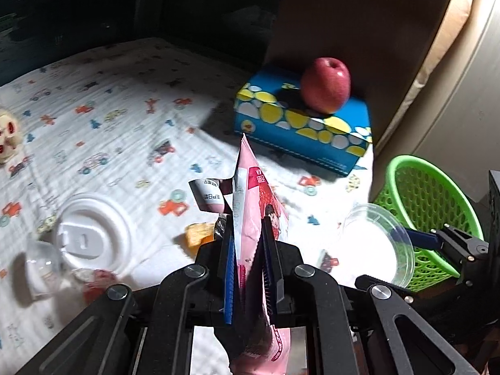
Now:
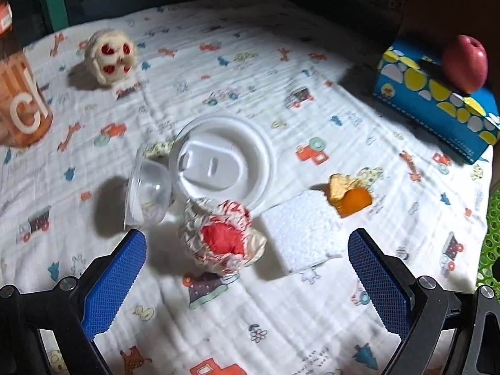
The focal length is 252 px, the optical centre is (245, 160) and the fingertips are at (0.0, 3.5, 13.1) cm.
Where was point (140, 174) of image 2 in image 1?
[34, 253]
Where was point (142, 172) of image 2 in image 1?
[36, 250]
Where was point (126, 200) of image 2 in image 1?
[28, 276]
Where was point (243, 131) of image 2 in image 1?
[98, 209]
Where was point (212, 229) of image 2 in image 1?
[90, 293]
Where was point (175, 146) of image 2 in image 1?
[55, 225]
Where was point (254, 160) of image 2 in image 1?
[112, 231]
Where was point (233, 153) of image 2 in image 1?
[96, 228]
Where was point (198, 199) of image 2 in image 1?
[76, 271]
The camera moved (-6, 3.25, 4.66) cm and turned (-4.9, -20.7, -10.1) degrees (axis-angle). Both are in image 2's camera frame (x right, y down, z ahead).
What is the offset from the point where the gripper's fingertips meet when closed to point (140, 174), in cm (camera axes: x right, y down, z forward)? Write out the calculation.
In image 1: (34, 253)
Lens distortion: too large to triangulate
Depth by eye ≈ 18.1 cm
Right of the camera ≈ -8.0 cm
Down from the camera ≈ 1.1 cm
From the fingertips = (right, down, depth) - fingertips = (-8.0, 1.1, 18.1) - (0.0, 3.5, 13.1) = (-8.0, -2.4, 5.0) cm
Between the fingers? no
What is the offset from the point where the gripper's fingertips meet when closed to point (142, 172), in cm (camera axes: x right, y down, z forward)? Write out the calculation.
In image 1: (36, 250)
Lens distortion: too large to triangulate
Depth by eye ≈ 18.7 cm
Right of the camera ≈ -8.1 cm
Down from the camera ≈ 0.9 cm
From the fingertips = (right, down, depth) - fingertips = (-8.1, 0.9, 18.7) - (0.0, 3.5, 13.1) = (-8.1, -2.6, 5.6) cm
Between the fingers? no
